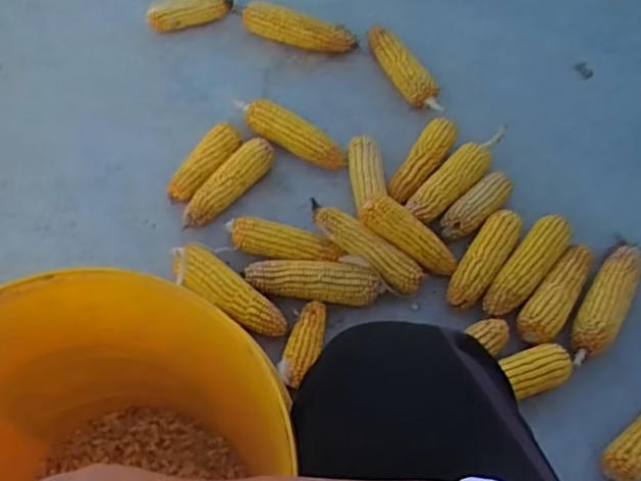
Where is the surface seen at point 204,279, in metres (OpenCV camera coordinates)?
(-0.147, 0.049, 0.783)

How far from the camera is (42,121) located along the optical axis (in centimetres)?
92.5

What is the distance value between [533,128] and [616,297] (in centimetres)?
39.3

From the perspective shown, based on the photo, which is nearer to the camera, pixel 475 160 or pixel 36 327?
pixel 36 327

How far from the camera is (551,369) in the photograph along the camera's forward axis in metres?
0.752

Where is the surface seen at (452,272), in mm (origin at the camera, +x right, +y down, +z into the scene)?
(174, 42, 838)

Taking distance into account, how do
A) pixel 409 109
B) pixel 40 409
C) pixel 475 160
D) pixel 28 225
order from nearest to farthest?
pixel 40 409
pixel 28 225
pixel 475 160
pixel 409 109

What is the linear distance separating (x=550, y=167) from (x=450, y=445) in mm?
774

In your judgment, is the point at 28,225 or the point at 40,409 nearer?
the point at 40,409

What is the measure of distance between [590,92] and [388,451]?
0.882 meters

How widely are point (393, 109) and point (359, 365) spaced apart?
672 millimetres

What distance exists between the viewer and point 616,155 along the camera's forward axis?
1021 millimetres

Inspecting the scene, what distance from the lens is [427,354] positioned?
40.6 centimetres

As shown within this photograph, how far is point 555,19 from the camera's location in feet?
3.650

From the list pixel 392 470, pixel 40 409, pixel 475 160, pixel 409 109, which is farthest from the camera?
pixel 409 109

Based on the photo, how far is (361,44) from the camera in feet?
3.515

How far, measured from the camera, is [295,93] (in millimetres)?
1026

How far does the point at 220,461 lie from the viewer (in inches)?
27.40

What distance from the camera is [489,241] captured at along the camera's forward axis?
85.7cm

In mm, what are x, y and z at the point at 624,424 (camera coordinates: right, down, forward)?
(345, 210, 737)

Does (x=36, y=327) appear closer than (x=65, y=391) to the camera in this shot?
Yes

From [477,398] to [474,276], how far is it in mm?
457

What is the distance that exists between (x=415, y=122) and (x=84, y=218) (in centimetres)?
52.7
